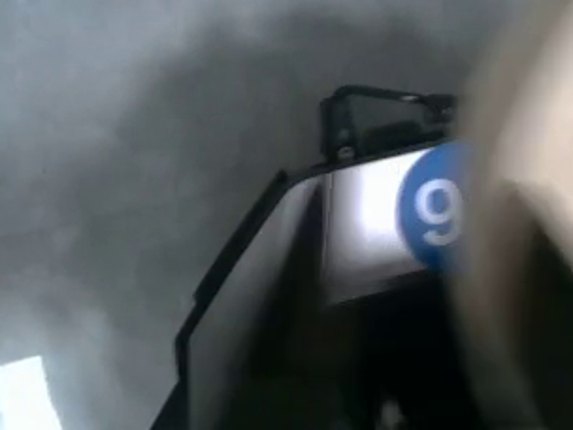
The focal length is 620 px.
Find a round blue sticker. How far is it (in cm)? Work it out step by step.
Location: (432, 198)
Endpoints: (428, 151), (428, 264)
Span in the image = 264 - 151 = 113 px
Actual span ≈ 8.3 cm
Distance from the camera = focal length × actual span / span in the image = 620 × 8.3 / 113 = 45.5 cm
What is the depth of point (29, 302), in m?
0.626
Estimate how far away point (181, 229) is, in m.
0.636
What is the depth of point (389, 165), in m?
0.435
